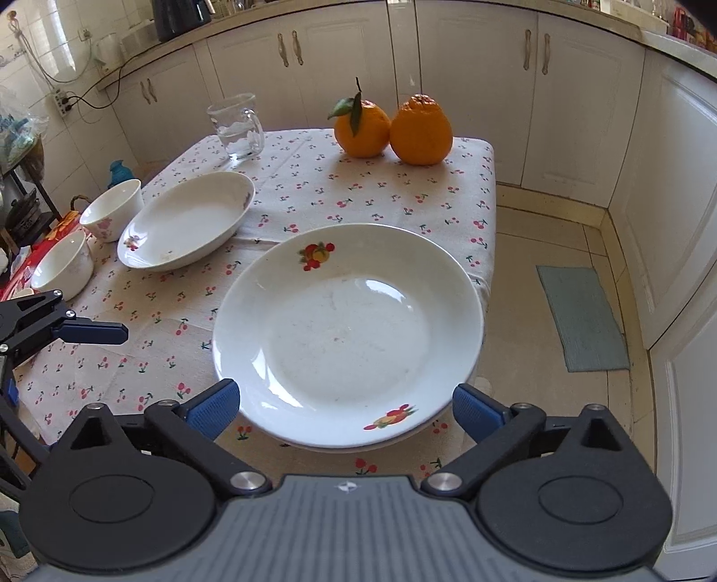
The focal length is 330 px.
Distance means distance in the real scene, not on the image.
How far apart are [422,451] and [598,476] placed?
153 millimetres

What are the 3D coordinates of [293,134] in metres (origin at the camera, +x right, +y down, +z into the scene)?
(-0.092, -0.298, 0.514)

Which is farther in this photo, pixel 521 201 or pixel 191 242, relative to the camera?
pixel 521 201

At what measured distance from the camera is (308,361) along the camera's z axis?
0.760 ft

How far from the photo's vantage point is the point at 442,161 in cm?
40.0

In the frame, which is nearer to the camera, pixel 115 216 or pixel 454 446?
pixel 454 446

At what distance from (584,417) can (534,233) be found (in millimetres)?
1197

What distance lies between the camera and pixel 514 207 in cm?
114.7

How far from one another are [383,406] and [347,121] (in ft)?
1.14

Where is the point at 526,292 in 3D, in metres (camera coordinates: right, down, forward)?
(0.542, -0.046, 0.909)

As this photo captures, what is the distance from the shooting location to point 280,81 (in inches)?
41.15

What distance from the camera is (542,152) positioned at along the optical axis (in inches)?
36.52

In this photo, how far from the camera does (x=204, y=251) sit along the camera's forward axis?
0.31 meters

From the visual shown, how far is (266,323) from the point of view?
9.95 inches

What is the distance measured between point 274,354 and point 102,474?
191 millimetres

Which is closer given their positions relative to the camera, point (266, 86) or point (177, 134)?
point (266, 86)

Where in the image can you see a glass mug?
[235, 126]

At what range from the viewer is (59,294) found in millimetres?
188
